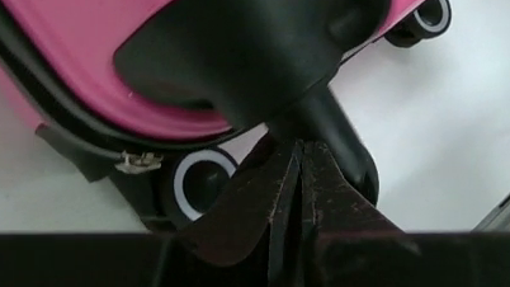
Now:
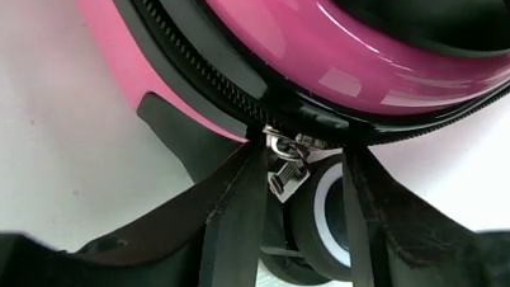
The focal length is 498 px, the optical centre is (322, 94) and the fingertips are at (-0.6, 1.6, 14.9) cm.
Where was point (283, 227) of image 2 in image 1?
[153, 203]
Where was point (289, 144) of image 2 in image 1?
[139, 159]
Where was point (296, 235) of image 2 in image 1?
[165, 208]
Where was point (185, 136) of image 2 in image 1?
[70, 147]
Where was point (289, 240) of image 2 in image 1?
[159, 211]
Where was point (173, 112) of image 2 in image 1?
[60, 136]
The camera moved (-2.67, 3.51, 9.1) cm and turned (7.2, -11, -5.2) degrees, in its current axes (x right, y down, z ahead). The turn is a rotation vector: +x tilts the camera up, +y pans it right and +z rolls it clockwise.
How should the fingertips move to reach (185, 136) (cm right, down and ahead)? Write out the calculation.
Match in image 1: (70, 147)
Lens distortion: small
Corrected for the turn = (70, 147) rotated by (-7.2, 11, 5.2) degrees = (171, 187)
Disparity in y = 187 − 136 = 51 px
Pixels from centre = 187 − 94 = 93 px
Depth = (focal length × move down − pixels from centre × move ahead) / disparity = (498 × 3.51 − 93 × 9.1) / 51 = (1747.98 − 846.3) / 51 = 901.68 / 51 = 17.7 cm
Right of the camera = (x − centre x) × depth / focal length = (185 − 322) × 17.7 / 498 = -4.9 cm
Down from the camera = (y − centre y) × depth / focal length = (136 − 94) × 17.7 / 498 = 1.5 cm
Offset = (right, down, depth) − fingertips = (-4.9, 1.5, 17.7) − (-0.6, 1.6, 14.9) = (-4.3, -0.1, 2.8) cm
If I closed now, would that point be between the fingertips? no
